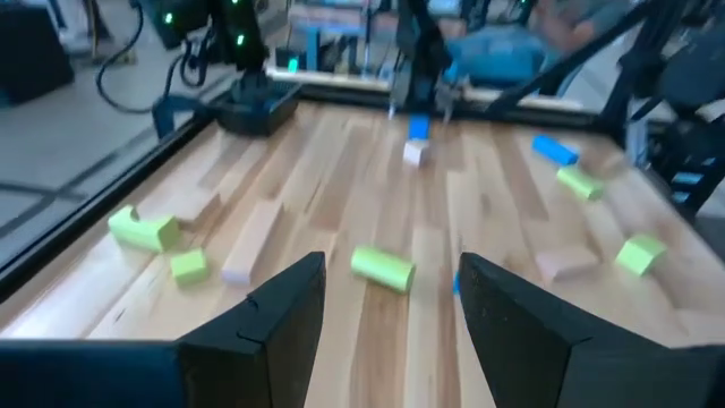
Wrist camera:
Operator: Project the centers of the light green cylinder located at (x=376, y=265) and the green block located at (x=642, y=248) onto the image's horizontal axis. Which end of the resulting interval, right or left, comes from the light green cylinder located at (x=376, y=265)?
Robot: left
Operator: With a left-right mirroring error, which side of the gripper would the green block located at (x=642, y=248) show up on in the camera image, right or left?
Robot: left
